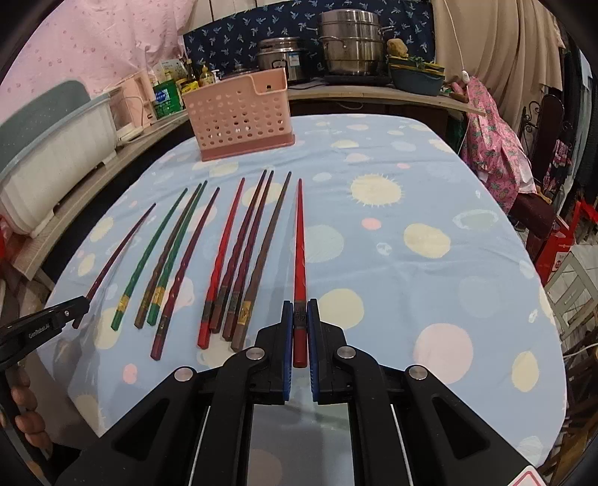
The depth of the bright red chopstick at (299, 254) is 19 cm.
Measured from the camera, the closer of the blue dotted tablecloth at (410, 186) and the spot at (205, 326) is the spot at (205, 326).
Measured point to point, the blue dotted tablecloth at (410, 186) and the bright red chopstick at (299, 254) are 17 cm apart.
The direct distance between the spot at (205, 326) and the spot at (193, 117) works out to 37 cm.
In this image, the depth of the spot at (165, 334) is roughly 16 cm.
Seen from the camera, the spot at (202, 376) lies at a depth of 6 cm.
